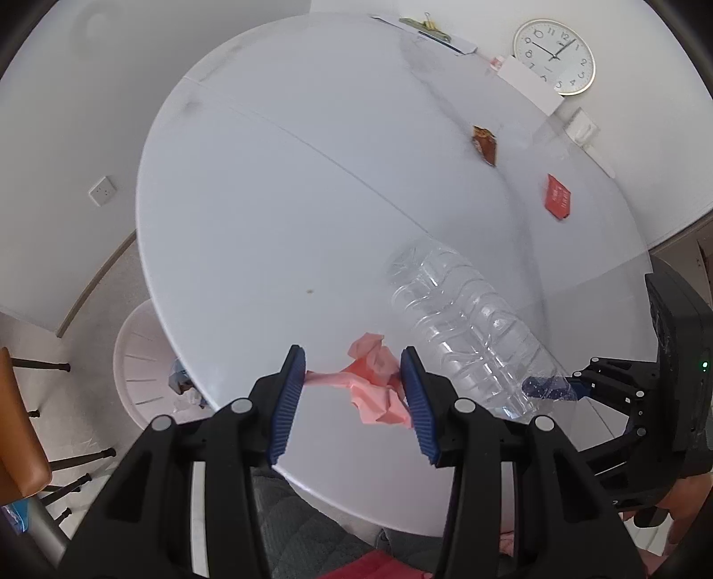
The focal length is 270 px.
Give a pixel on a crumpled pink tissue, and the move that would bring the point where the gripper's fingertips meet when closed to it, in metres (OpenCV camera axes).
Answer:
[374, 382], offset (0.011, 0.007, -0.013)

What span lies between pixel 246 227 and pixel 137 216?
0.413 feet

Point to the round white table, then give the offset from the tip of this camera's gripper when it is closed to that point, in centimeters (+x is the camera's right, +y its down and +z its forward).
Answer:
(276, 214), offset (-6.7, -10.4, 10.8)

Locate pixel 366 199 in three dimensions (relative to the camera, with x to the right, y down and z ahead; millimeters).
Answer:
(15, -90, 263)

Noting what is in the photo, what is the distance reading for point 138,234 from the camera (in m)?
0.203

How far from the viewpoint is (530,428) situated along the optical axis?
0.062 metres

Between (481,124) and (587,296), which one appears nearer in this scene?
(587,296)

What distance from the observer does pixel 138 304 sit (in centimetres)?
84.5

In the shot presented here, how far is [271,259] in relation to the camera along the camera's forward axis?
22.4cm

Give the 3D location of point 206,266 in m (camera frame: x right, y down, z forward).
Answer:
(-0.123, -0.020, 0.210)

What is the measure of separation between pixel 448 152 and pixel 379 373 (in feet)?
1.052

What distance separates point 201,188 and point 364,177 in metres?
0.169

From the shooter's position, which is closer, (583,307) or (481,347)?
(481,347)

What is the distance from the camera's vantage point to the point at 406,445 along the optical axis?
7.85 inches

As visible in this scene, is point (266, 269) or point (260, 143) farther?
point (260, 143)

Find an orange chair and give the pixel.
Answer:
(17, 437)

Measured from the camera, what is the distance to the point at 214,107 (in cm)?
26.8

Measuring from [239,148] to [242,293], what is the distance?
16.5cm

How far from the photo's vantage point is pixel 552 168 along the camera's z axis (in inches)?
15.49

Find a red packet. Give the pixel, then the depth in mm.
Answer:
(558, 197), 333 mm

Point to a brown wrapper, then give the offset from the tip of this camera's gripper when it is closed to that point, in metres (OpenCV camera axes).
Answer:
(485, 145), offset (0.194, -0.243, 0.192)

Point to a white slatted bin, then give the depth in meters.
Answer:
(142,374), 0.398 meters

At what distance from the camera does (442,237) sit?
0.269m
